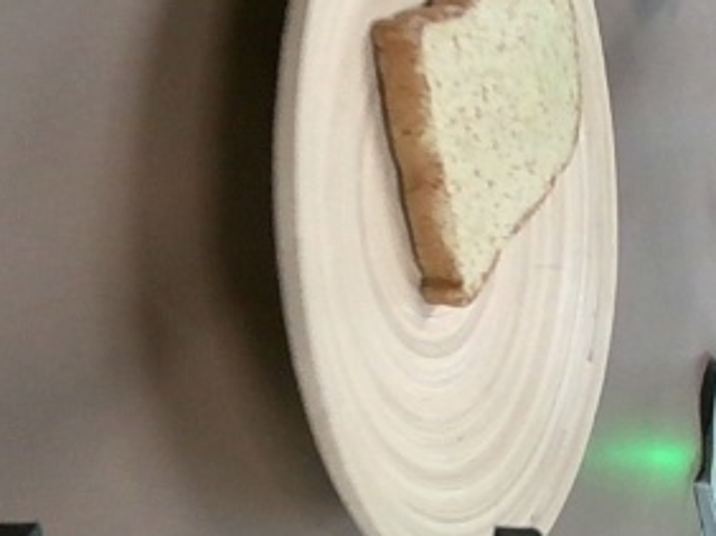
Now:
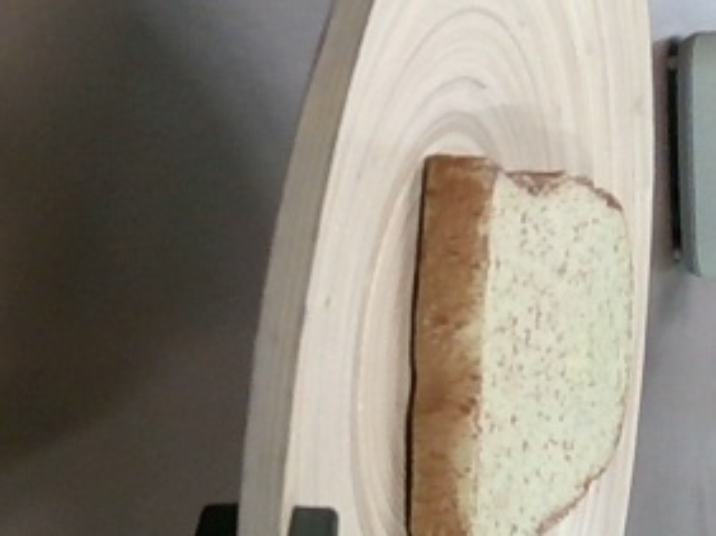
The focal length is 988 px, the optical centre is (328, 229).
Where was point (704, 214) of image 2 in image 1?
out of view
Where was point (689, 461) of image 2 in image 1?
[695, 172]
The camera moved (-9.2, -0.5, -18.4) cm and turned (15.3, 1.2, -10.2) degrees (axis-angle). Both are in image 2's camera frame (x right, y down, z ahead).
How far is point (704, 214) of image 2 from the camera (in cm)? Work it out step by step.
Match in image 1: out of view, so can't triangulate
Estimated depth: about 97.9 cm
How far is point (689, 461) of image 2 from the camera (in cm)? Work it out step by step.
Match in image 1: (695, 172)
Lens distortion: small
Without the rotation = (695, 172) rotated by (-15.3, -1.2, 10.2) degrees = (663, 504)
Disparity in y = 504 - 461 = 43 px
Pixels from centre = 504 - 229 = 275 px
Depth = (focal length * move down - pixels from centre * move ahead) / disparity = (988 * (-0.5) - 275 * (-18.4)) / 43 = (-494 - (-5060)) / 43 = 4566 / 43 = 106.2 cm
